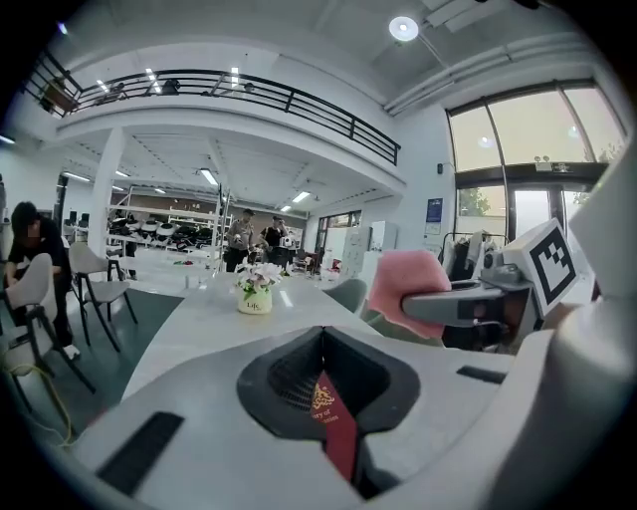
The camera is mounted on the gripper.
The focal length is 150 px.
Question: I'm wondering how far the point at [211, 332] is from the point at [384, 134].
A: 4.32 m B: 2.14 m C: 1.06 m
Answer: A

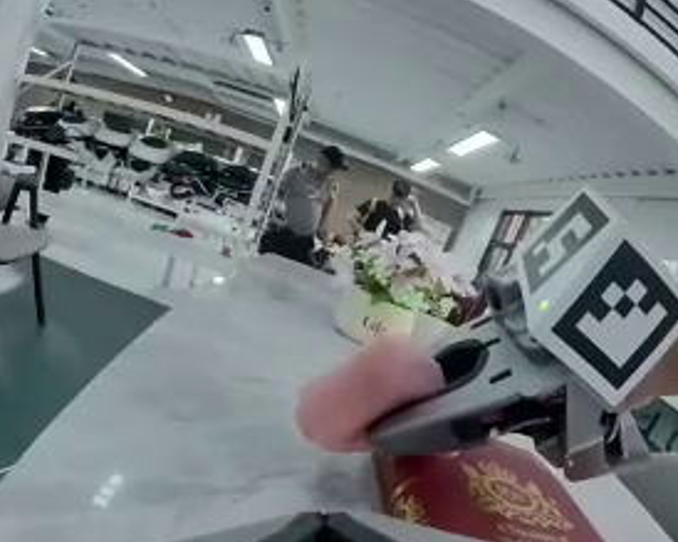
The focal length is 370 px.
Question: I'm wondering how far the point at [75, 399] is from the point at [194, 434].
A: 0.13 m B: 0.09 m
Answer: B

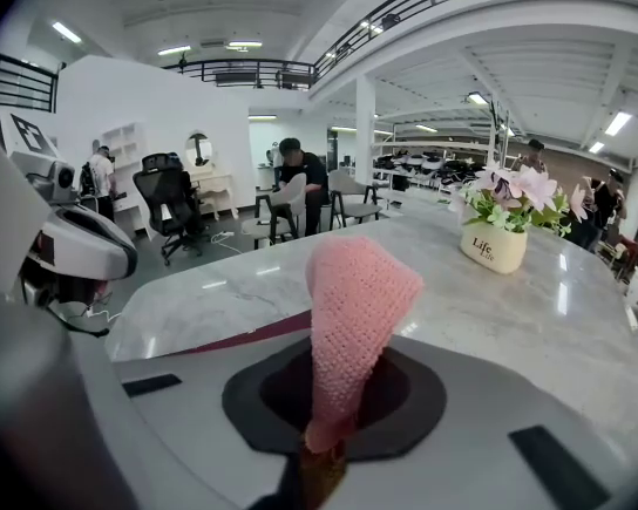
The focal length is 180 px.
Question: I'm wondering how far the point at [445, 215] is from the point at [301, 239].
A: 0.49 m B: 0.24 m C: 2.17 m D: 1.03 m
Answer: A

